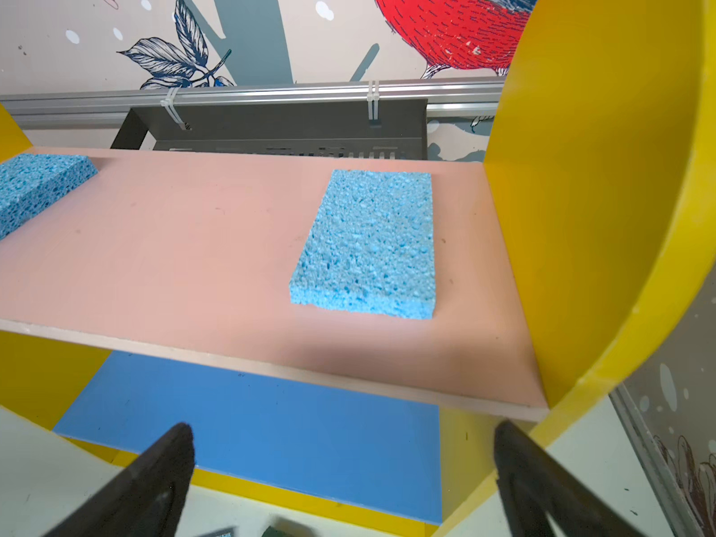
**How far should the end effector advance along its axis to be level with the light blue sponges at (364, 241)? A rough figure will do. Reply in plain English.**
102 mm.

**Please report the up or down distance, in the wrist camera image, between the gripper's pointing line and the light blue sponges at (364, 241). A rough figure will do. Reply in plain English.**
You need 20 mm up.

**How far do I shift left or right to line up with the light blue sponges at (364, 241)? A rough figure will do. Reply in plain English.**
Estimate: 11 mm right.

